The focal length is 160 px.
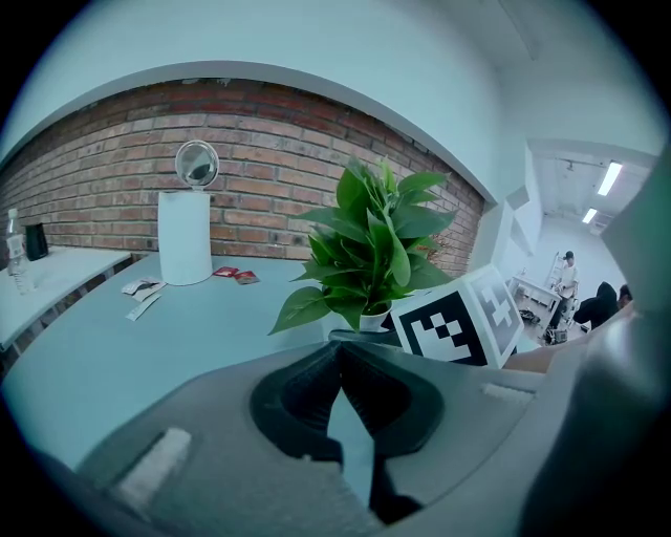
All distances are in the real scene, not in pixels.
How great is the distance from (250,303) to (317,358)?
0.911ft

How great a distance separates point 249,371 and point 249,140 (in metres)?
0.656

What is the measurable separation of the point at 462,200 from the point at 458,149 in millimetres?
435

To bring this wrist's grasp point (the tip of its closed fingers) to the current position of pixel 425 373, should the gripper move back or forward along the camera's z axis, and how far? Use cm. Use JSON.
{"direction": "back", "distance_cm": 5.0}

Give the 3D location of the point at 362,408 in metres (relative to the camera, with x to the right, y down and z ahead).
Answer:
(0.017, 0.095, 0.084)

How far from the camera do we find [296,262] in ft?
1.957

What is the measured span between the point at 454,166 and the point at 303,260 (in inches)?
38.59

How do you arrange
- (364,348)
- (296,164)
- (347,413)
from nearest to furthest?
(364,348), (347,413), (296,164)

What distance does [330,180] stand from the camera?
22.62 inches

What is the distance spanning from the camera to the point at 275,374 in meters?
0.062

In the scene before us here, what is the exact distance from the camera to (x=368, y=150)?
580mm

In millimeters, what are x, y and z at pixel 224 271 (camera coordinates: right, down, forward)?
(-323, 13, 403)

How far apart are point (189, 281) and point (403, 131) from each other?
0.938 meters

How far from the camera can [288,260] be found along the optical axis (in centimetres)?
60.8

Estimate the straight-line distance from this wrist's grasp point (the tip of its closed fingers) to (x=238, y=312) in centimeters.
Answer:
25.2

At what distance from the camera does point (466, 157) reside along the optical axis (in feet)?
2.088

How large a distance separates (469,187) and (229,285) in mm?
1506

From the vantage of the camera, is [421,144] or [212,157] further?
[421,144]

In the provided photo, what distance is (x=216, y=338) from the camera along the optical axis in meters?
0.196

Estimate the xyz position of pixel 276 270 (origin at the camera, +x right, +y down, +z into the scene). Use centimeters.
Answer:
(-19.6, 1.1, 49.2)

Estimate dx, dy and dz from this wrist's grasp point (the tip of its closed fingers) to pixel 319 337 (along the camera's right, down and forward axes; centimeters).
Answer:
(-3.8, 6.8, 14.6)

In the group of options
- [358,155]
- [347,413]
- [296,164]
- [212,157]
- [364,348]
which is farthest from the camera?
[358,155]

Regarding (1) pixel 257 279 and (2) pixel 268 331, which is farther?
(1) pixel 257 279

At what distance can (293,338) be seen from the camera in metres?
0.241

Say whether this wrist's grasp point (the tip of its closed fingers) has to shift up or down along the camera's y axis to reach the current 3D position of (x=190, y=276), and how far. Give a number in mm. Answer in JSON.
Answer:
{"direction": "up", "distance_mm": 30}

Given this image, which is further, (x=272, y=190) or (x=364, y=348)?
(x=272, y=190)

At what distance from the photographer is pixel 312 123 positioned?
46.9 centimetres
